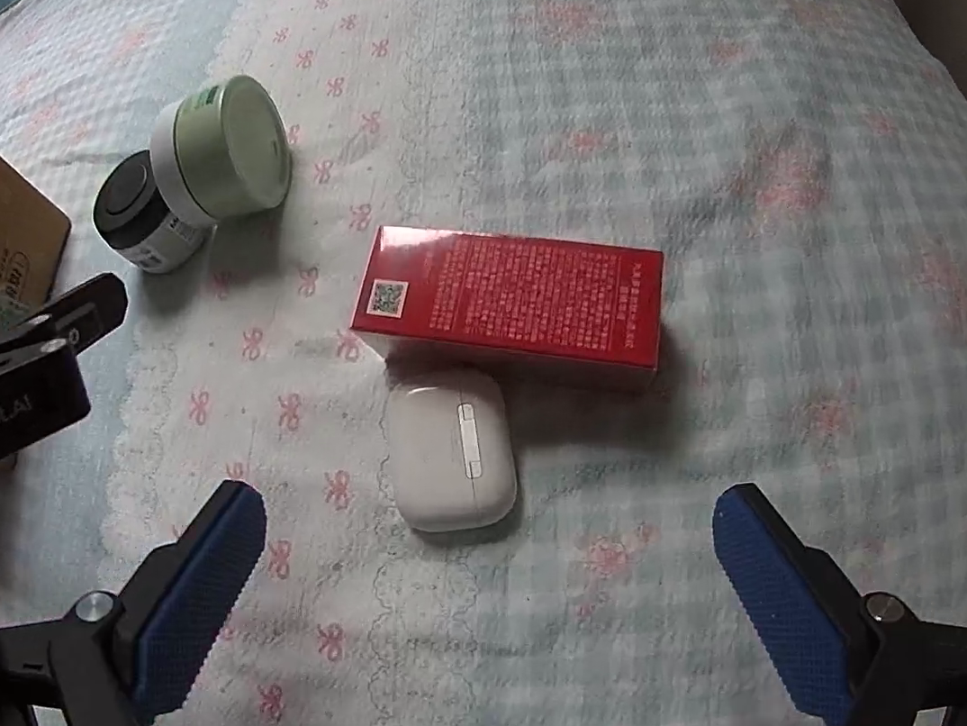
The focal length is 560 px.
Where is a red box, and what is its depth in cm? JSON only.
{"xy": [496, 301], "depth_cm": 18.4}
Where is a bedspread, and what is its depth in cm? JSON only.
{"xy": [572, 37], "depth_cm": 27.5}
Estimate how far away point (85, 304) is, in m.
0.14
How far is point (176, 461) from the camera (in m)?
0.22
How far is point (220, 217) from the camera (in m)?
0.24
